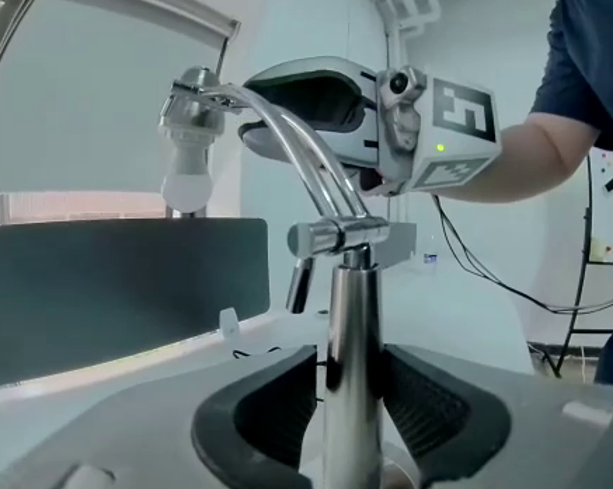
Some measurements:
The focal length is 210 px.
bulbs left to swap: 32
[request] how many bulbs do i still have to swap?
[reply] you still have 32 bulbs to swap.
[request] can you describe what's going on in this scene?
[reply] a shiny metal stand with curved arms and a bulb at the end stands between the black fingers of a gripper. behind it, someone is reaching in from the right with another white gripper device that has black and white markers on it. the room has pale walls, a white table and a dark divider panel on the left.
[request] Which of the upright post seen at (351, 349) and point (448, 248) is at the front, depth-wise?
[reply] The upright post seen at (351, 349).
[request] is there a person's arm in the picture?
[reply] yes, on the right
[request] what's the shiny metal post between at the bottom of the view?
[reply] two black gripper fingers
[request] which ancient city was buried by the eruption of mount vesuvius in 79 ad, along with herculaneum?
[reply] pompeii was buried by that eruption.
